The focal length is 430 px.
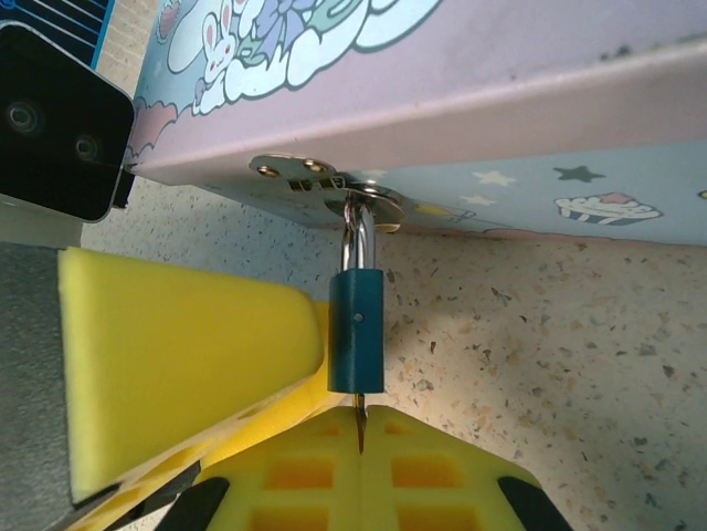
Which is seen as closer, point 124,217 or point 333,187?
point 333,187

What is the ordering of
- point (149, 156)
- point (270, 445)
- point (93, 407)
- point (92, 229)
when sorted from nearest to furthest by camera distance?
point (93, 407) < point (270, 445) < point (149, 156) < point (92, 229)

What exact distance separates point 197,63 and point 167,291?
66 millimetres

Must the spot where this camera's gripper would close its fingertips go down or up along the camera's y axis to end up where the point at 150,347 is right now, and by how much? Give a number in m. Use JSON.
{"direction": "up", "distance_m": 0.024}

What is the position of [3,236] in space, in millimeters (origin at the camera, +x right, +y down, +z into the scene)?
(-96, -9, 117)

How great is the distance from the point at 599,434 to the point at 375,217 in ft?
0.238

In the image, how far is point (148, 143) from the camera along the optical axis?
0.120 m

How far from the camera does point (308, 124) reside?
68 millimetres

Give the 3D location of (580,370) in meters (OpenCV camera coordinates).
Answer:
(0.055, 0.024, 0.105)

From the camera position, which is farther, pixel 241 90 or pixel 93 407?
pixel 241 90

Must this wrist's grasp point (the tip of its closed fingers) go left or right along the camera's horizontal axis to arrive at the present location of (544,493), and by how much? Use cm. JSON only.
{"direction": "right", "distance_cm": 2.5}

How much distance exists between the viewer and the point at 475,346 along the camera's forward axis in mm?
124

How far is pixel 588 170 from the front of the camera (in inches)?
2.55

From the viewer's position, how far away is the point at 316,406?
0.343 ft

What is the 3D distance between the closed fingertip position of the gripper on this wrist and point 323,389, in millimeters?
15

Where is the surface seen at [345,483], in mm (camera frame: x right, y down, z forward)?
(-1, 31, 62)

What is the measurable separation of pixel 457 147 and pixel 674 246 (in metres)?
0.069

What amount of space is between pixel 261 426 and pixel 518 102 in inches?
3.28

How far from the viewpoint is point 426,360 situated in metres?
0.134

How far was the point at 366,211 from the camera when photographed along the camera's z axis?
92 mm

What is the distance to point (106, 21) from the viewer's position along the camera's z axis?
0.568 m

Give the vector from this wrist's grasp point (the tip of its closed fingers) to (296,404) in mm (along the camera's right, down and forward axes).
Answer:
(-15, -3, 8)

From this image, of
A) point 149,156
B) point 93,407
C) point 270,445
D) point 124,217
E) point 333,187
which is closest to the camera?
point 93,407

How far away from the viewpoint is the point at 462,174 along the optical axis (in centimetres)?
7.4

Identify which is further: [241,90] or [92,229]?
[92,229]

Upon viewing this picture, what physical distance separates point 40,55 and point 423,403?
0.142 m

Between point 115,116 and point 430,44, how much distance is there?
11.7 cm
